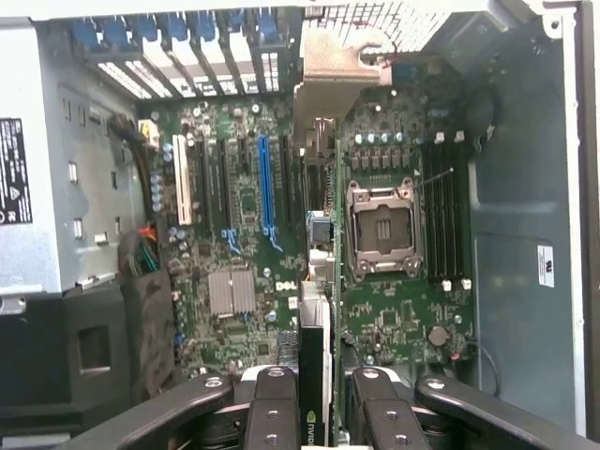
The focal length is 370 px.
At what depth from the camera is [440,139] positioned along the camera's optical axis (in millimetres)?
357

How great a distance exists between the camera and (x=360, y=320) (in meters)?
0.381

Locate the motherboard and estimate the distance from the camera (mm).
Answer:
(235, 235), 371 mm

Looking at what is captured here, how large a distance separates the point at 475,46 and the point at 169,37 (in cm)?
23.0

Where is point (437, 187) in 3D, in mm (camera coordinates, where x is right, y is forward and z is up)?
(141, 376, 42)

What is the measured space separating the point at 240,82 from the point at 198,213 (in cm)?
13.2

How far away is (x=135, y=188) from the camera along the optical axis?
350 mm

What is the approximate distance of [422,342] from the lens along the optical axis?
0.384 m

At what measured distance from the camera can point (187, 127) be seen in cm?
36.7

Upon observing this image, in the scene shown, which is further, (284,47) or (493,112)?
(493,112)

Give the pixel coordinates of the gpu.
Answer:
(319, 282)

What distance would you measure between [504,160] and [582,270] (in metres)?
0.121

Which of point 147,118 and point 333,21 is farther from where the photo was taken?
point 147,118

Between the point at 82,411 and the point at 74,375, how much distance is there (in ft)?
0.079

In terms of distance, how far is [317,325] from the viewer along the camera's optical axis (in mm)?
124

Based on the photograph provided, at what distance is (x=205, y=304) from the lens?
0.374m

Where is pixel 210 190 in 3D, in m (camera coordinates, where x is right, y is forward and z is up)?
(-0.089, 0.369, 0.038)

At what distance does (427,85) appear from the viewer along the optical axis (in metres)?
0.373

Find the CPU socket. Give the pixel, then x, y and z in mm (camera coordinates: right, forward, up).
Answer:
(380, 230), at (82, 376, -1)

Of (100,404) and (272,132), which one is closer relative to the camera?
(100,404)
